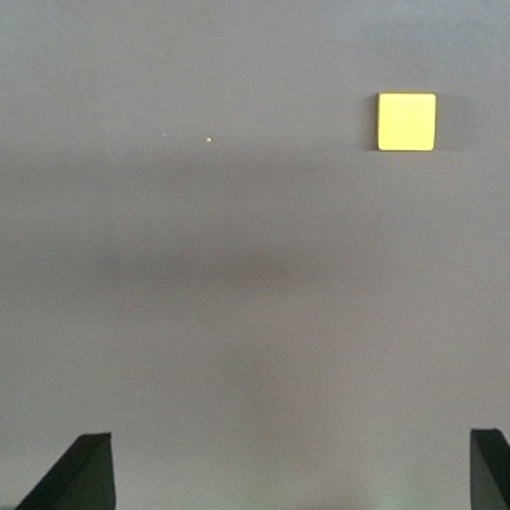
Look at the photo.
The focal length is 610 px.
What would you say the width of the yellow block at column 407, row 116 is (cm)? About 5.1 cm across.
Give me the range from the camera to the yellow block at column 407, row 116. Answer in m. 0.544 m, roughly.
